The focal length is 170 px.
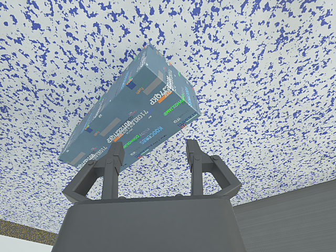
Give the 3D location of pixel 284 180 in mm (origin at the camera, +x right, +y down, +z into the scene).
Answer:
(286, 134, 411)

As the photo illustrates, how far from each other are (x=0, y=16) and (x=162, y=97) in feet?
0.612

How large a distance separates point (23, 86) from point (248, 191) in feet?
1.693

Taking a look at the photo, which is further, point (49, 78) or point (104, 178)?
point (49, 78)

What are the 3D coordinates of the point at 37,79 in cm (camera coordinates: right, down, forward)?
(-17.0, -6.1, 21.8)

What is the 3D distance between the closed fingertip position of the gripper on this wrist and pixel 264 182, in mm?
377

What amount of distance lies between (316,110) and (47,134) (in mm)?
444

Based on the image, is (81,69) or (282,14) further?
(81,69)

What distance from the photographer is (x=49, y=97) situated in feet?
0.777

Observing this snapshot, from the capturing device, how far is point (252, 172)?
383 millimetres

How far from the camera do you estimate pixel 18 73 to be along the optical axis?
212 millimetres

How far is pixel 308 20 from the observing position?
0.182 metres

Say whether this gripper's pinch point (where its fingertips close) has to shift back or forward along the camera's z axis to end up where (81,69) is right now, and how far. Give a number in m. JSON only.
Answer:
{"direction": "forward", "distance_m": 0.052}

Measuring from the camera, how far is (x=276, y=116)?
0.894ft

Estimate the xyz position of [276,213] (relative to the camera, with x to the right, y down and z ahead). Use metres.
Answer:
(0.292, 0.237, 0.451)

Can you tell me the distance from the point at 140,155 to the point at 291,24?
0.764 ft

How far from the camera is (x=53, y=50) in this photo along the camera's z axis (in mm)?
195

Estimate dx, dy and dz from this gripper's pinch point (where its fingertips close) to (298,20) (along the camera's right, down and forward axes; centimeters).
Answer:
(15.4, -13.4, 2.2)

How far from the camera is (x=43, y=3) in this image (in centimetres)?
16.5

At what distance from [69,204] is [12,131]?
0.280 meters

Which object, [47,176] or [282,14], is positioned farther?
[47,176]

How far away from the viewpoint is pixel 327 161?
14.33 inches

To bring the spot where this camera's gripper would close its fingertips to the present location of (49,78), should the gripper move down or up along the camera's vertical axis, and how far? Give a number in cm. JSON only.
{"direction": "up", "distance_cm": 8.1}

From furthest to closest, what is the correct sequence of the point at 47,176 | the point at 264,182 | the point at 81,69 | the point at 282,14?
1. the point at 264,182
2. the point at 47,176
3. the point at 81,69
4. the point at 282,14

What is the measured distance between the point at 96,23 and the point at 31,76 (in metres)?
0.115

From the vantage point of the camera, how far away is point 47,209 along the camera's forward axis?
0.482 m

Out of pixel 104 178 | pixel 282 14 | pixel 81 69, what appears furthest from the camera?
pixel 81 69
